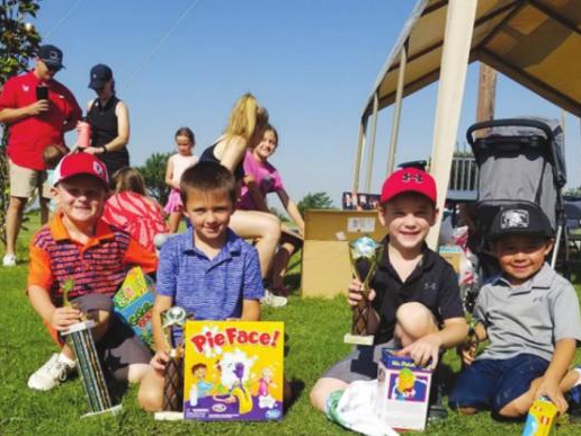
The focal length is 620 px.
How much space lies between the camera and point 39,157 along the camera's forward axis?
631 centimetres

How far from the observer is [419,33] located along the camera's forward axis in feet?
24.1

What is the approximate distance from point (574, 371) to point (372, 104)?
8066mm

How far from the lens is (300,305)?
4766mm

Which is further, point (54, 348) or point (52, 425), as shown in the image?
point (54, 348)

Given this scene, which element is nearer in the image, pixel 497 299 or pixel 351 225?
pixel 497 299

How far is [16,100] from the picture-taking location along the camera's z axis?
20.7 ft

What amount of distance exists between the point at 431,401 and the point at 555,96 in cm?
905

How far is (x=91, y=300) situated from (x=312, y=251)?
2547 millimetres

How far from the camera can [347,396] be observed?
241 centimetres

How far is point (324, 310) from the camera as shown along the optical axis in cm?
460

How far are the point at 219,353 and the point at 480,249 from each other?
231 centimetres

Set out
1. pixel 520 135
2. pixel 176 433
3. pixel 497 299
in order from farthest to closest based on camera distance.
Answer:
pixel 520 135 > pixel 497 299 > pixel 176 433

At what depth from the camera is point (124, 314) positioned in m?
2.98

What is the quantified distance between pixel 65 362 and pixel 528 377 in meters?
2.03

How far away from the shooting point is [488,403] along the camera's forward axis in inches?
99.0

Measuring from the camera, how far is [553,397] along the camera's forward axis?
2276mm

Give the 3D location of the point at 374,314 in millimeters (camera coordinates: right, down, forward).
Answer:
(355, 410, 2617)

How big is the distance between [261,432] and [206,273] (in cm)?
70

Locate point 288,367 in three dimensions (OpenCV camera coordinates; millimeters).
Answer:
(-8, 768, 3185)

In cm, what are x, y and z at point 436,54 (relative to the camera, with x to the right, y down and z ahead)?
(208, -233, 878)

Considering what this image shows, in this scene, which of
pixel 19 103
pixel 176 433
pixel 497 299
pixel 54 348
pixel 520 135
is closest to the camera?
pixel 176 433

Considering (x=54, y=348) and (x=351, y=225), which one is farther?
(x=351, y=225)
